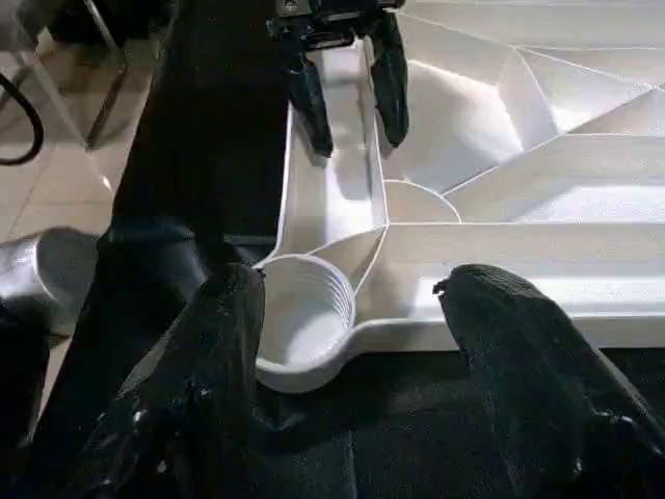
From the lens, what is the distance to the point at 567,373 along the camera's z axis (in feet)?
0.206

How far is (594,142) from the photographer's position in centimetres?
24.8

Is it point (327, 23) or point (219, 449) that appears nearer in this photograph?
point (219, 449)

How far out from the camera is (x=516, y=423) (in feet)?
0.245

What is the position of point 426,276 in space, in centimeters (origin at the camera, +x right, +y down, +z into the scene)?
(5.2, 1.3, 22.6)

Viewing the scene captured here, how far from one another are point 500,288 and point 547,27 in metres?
0.371

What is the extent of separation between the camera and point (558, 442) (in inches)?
2.47

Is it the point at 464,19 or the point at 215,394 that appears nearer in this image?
the point at 215,394

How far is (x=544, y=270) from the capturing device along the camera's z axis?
0.733 ft

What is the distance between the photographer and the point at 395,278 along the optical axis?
22.4 centimetres

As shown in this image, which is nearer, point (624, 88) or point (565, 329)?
point (565, 329)

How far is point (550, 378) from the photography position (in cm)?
6.4

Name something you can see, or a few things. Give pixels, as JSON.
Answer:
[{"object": "socket", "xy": [301, 323]}]

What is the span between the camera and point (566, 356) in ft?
0.214

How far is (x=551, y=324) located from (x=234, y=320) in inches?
2.25

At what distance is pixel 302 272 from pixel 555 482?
14.3cm

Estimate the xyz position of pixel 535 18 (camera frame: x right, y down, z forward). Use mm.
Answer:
(176, -202, 351)

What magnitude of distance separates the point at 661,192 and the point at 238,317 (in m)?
0.295
